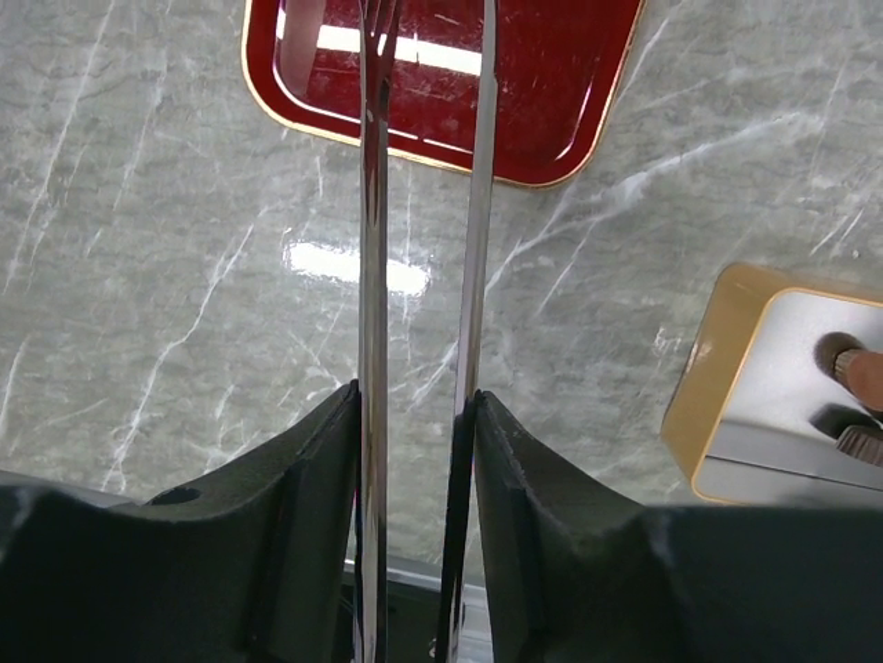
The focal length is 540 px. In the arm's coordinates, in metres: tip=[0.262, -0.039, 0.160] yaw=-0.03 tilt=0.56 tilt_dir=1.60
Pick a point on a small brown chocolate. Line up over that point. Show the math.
Small brown chocolate: at (857, 366)
Spot straight below the gripper: (442, 279)
Offset right in the image ≈ 0.216 m
Offset up in the image ≈ -0.036 m
Image right, in the arm's axes = (cos(yaw), sin(yaw)) = (cos(-0.03), sin(-0.03)) = (1.000, -0.030)
Image up, in the arm's axes = (-sin(yaw), cos(yaw)) = (0.030, 1.000)
Move = offset right · image right + offset up · image up = 0.216 · (1.000, -0.030) + (-0.036) · (0.030, 1.000) = (0.215, -0.042) m
Target = tip + move = (0.262, -0.039) + (0.215, -0.042) = (0.477, -0.081) m
Distance to move = √(0.215² + (-0.042)²) = 0.219 m
Lined up already (within 0.02 m)? 0.219 ≥ 0.02, so no
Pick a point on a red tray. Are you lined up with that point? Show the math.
Red tray: at (562, 47)
Spot straight below the gripper: (442, 279)
Offset right in the image ≈ 0.055 m
Offset up in the image ≈ 0.114 m
Image right, in the arm's axes = (cos(yaw), sin(yaw)) = (cos(-0.03), sin(-0.03)) = (1.000, -0.030)
Image up, in the arm's axes = (-sin(yaw), cos(yaw)) = (0.030, 1.000)
Move = offset right · image right + offset up · image up = 0.055 · (1.000, -0.030) + 0.114 · (0.030, 1.000) = (0.058, 0.112) m
Target = tip + move = (0.262, -0.039) + (0.058, 0.112) = (0.320, 0.073) m
Distance to move = √(0.058² + 0.112²) = 0.126 m
Lined up (within 0.02 m)? 0.126 ≥ 0.02, so no
